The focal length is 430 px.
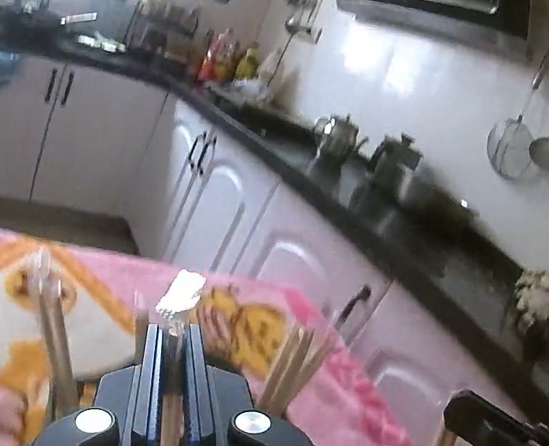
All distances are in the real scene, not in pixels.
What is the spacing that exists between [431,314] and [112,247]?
1.283 m

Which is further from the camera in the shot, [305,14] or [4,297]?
[305,14]

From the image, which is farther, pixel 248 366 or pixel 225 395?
pixel 248 366

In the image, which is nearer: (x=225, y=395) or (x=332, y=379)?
(x=225, y=395)

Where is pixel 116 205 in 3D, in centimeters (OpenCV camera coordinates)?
(-65.4, -7.8, 169.1)

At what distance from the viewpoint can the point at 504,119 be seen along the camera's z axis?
1081mm

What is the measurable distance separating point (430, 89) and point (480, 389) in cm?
104.5

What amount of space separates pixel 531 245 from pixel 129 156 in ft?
4.741

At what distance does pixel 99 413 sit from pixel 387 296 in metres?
0.664

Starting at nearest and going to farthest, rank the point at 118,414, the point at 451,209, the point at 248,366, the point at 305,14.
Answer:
the point at 118,414 < the point at 248,366 < the point at 451,209 < the point at 305,14

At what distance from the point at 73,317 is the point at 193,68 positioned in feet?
5.477

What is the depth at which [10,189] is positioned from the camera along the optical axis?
1416 mm

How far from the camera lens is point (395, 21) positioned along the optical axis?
1444mm

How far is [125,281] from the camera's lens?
556mm

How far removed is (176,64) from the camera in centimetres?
178.3

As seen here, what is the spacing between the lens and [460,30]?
1153mm

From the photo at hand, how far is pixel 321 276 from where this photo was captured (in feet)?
2.690

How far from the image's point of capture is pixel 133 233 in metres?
1.649

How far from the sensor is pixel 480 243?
1.093m

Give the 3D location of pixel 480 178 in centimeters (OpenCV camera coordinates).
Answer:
(60.5, -12.8, 113.2)

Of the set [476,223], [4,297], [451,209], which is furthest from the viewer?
[476,223]

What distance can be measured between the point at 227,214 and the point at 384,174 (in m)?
0.462

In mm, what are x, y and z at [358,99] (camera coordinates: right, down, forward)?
(334, -460, 1561)
